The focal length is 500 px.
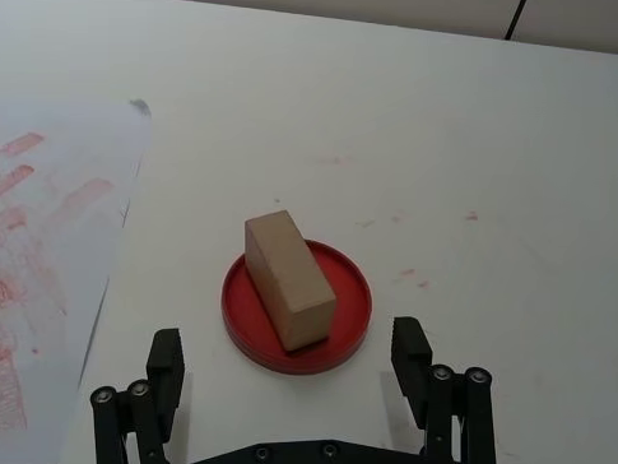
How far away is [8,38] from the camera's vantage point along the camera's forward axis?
1.079 feet

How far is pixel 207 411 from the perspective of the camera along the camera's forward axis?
19.5cm

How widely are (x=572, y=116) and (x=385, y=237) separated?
192 millimetres

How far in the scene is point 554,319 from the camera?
0.248 m

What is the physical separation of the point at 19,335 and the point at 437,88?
0.994 feet

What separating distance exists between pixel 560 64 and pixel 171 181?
0.326 meters

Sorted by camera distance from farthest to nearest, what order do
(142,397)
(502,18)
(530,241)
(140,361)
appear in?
(502,18)
(530,241)
(140,361)
(142,397)

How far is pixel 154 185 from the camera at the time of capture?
0.262 m

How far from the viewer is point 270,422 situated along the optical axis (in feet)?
0.644

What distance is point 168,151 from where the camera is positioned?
0.919 ft

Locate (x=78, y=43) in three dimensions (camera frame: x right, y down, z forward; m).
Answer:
(-0.163, -0.133, 0.336)

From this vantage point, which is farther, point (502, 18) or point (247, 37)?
point (502, 18)

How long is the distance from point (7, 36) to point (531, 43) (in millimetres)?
415

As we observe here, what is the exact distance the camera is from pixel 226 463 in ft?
0.367

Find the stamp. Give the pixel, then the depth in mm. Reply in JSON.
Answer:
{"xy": [288, 281], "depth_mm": 193}

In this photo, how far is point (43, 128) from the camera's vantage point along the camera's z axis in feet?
0.909

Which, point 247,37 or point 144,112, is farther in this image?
point 247,37

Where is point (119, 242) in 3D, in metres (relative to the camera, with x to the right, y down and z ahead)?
(-0.092, 0.005, 0.237)
